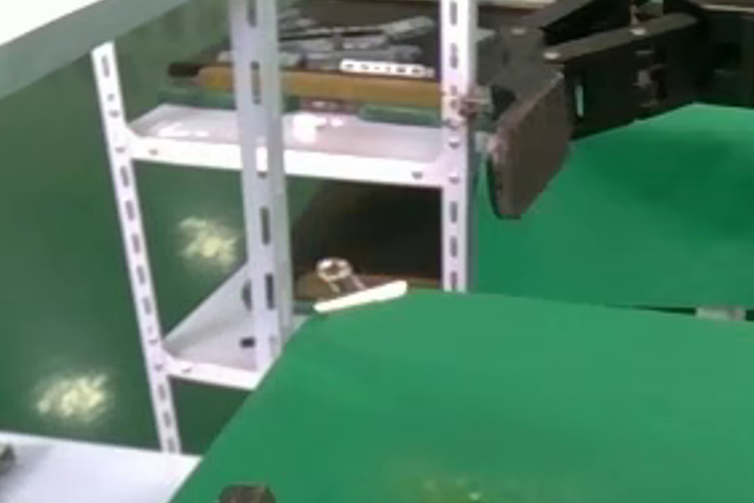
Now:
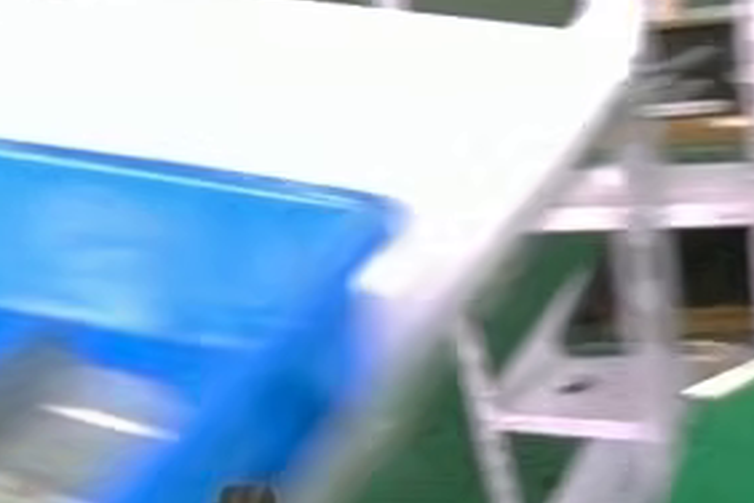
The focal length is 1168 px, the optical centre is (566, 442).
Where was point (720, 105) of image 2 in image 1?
[421, 69]
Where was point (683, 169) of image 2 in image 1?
[382, 128]
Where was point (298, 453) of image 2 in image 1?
out of view
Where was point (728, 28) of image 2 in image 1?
out of view
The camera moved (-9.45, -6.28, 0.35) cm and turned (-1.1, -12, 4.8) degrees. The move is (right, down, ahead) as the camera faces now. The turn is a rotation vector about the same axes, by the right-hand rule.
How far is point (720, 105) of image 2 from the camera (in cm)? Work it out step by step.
Match in image 1: (421, 69)
Lens distortion: small
Without the rotation = (421, 69) rotated by (1.1, 12, -4.8) degrees = (635, 50)
Shift in x = 635 - 720 = -85 px
Pixels from centre = 635 - 566 = 69 px
Depth = (focal length · move right - pixels from centre · move ahead) / shift = (1168 · (-9.45) - 69 · 0.35) / (-85) = (-11037.6 - 24.15) / (-85) = -11061.75 / (-85) = 130.1 cm
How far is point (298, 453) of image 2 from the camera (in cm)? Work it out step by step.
Match in image 1: out of view, so can't triangulate
Depth ≈ 33.9 cm
